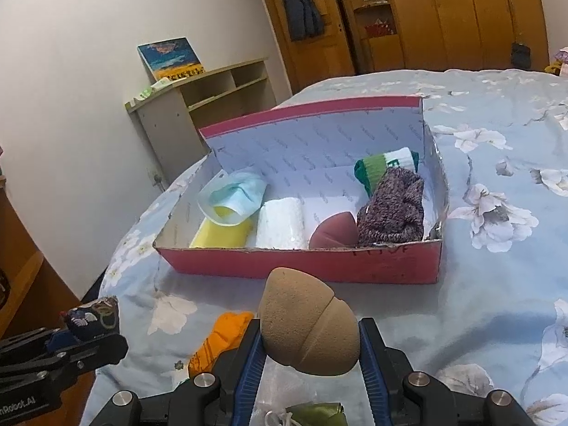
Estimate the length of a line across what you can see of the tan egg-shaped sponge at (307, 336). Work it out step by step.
True size ≈ 3.8 cm
Edge pixels: (297, 370), (324, 282)
Size in the image = √((324 − 297)² + (370 − 282)²) = 92 px
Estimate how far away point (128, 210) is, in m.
1.310
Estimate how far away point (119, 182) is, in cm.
123.5
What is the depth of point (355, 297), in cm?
22.3
